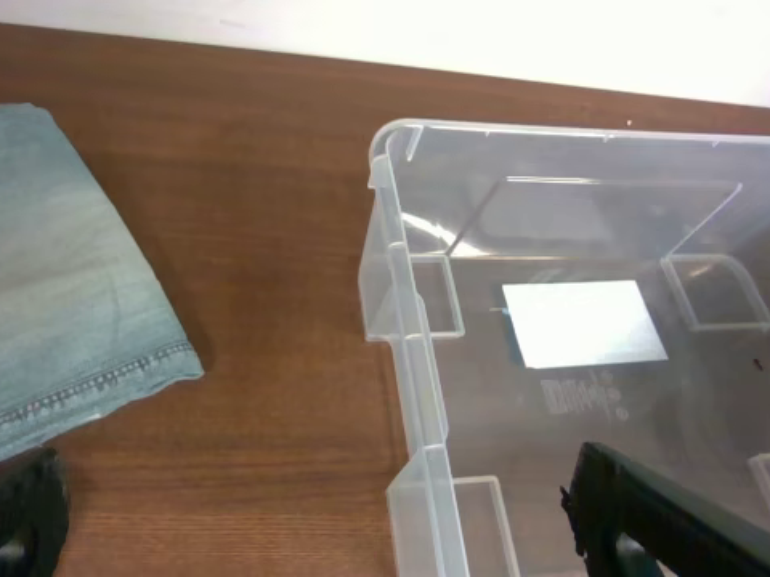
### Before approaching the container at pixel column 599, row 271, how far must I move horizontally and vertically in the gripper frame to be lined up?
Move 23 centimeters to the right and 11 centimeters down.

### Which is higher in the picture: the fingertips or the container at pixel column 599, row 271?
The container at pixel column 599, row 271 is higher in the picture.

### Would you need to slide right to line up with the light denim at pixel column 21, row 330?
No

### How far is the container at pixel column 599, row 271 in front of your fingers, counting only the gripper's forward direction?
About 33 centimeters, forward only.

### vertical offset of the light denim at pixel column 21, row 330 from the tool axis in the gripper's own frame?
It's 9 centimeters down.

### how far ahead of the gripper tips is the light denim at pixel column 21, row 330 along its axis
Looks like 20 centimeters.

